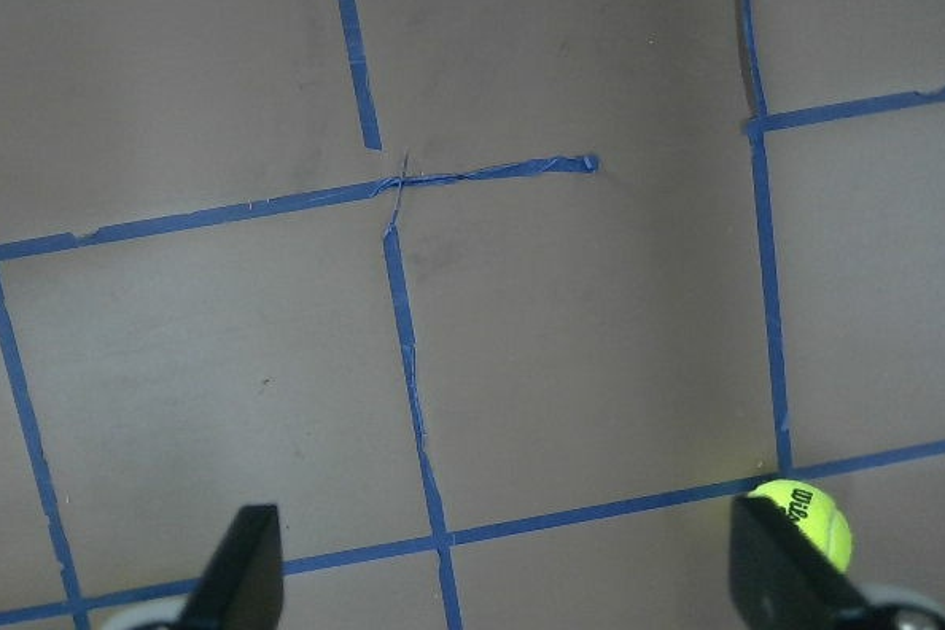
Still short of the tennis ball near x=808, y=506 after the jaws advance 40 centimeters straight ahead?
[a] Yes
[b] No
[b]
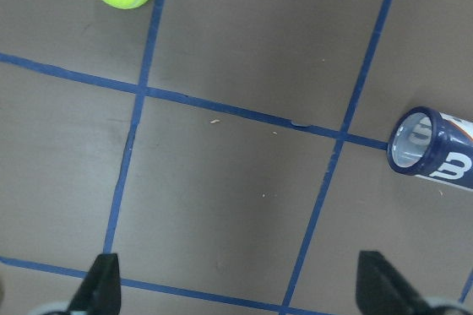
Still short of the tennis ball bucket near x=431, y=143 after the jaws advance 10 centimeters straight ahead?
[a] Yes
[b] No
[a]
